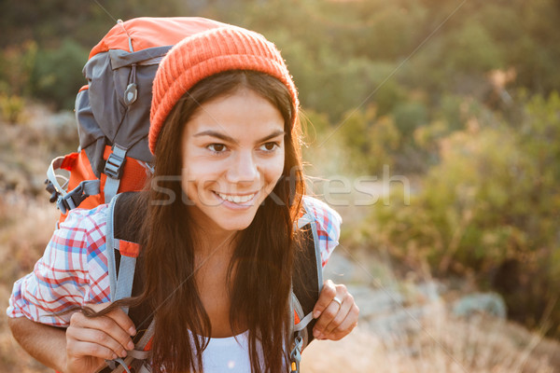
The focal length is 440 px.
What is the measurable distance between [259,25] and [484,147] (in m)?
16.9

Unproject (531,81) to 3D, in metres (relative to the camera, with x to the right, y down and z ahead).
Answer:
(12.28, -5.13, 21.64)

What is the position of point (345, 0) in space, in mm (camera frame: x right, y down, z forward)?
(4045, -11446, 27250)

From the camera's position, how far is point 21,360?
9.59ft

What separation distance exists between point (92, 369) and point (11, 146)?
6018 mm

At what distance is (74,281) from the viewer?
1.30m

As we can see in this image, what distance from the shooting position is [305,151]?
741 cm

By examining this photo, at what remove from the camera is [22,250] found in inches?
150

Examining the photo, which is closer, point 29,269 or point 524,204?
point 29,269

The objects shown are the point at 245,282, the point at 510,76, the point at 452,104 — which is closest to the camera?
the point at 245,282

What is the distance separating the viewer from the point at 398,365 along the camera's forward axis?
315cm

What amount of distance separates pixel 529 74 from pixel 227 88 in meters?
24.6

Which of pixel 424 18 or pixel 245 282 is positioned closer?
pixel 245 282

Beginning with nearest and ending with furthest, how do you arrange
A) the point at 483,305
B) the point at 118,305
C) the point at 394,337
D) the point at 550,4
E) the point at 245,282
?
1. the point at 118,305
2. the point at 245,282
3. the point at 394,337
4. the point at 483,305
5. the point at 550,4

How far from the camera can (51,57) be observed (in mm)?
12828

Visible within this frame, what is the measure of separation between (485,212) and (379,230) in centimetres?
129

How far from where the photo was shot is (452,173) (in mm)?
5742

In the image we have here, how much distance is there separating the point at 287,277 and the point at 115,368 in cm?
57

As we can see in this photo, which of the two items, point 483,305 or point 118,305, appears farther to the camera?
point 483,305

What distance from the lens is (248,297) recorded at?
1504mm

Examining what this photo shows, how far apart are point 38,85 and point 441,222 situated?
403 inches

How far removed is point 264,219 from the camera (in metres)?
1.54

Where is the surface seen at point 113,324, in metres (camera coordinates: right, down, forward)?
(-0.46, 0.39, 1.23)
